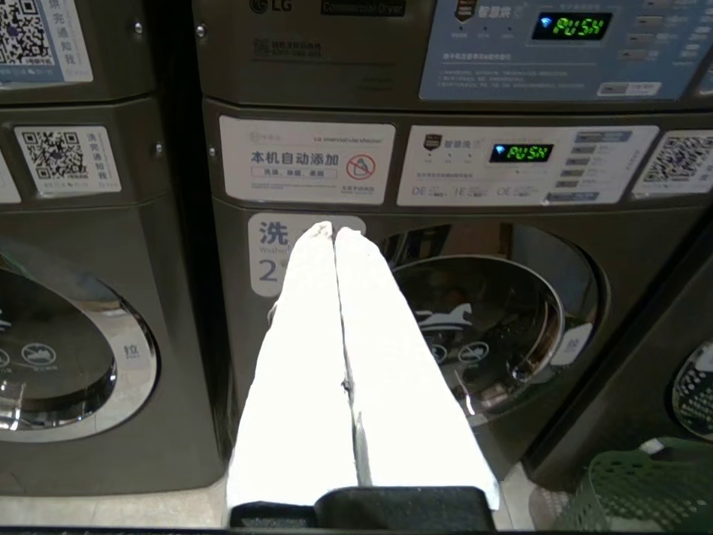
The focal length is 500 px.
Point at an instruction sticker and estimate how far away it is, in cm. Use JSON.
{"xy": [299, 162], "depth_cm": 57.7}
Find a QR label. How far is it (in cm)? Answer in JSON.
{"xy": [68, 155], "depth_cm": 56.8}
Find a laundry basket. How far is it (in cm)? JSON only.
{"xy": [669, 487], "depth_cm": 105.8}
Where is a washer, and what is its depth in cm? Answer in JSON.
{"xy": [2, 324], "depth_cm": 78.1}
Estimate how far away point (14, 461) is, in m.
1.09
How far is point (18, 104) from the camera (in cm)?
52.2
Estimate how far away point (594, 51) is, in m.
0.49
